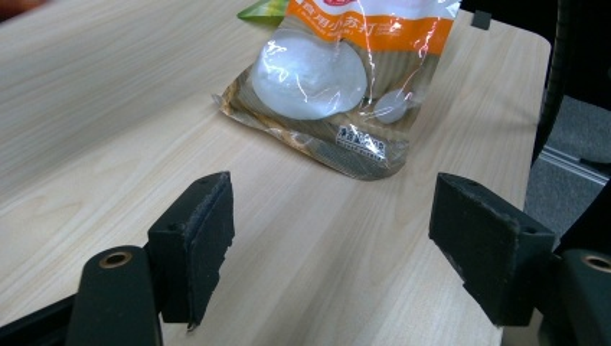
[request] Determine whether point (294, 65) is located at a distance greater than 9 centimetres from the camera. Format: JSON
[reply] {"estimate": true}
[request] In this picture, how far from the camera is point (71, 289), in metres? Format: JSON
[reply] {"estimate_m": 0.157}
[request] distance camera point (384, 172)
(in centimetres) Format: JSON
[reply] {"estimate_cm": 20.9}
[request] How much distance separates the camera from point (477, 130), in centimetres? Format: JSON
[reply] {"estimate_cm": 25.9}
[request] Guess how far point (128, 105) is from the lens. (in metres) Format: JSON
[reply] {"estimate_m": 0.240}
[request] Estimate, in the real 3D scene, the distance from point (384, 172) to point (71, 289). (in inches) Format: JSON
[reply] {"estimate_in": 7.4}
